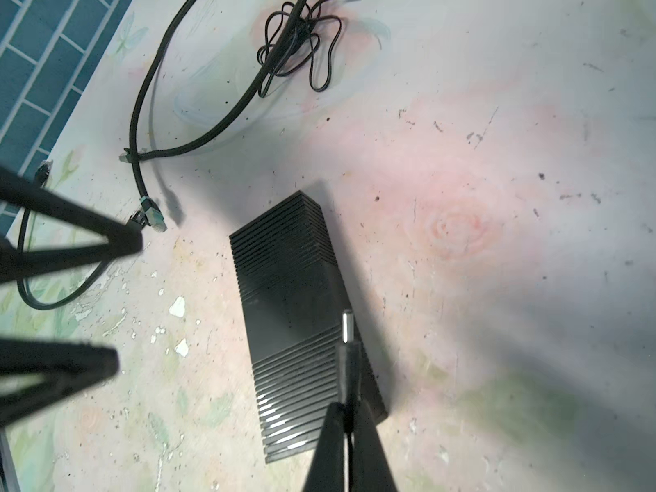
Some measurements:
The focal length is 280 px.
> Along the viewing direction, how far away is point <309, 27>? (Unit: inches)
Around 10.4 inches
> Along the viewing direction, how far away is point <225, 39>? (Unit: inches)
Around 13.5 inches
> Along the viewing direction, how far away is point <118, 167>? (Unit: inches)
Around 15.2 inches
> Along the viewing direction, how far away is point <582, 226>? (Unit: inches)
Around 5.2 inches
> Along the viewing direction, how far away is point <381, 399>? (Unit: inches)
Around 6.1 inches
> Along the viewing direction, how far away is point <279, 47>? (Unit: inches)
Around 10.0 inches
